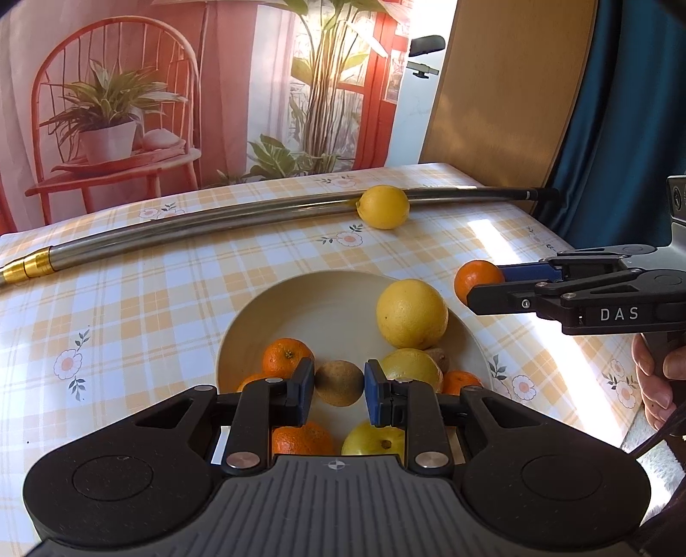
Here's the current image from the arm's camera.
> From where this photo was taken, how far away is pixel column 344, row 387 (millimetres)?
Around 141mm.
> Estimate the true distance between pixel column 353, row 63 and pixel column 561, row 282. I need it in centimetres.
Looks like 72.4cm.
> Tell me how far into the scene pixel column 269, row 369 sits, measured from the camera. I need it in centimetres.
I'd estimate 19.9cm.
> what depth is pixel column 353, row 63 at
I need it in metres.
It's about 0.624m away.
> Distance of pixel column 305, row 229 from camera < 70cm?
Yes.
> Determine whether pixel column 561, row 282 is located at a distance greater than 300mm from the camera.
No.
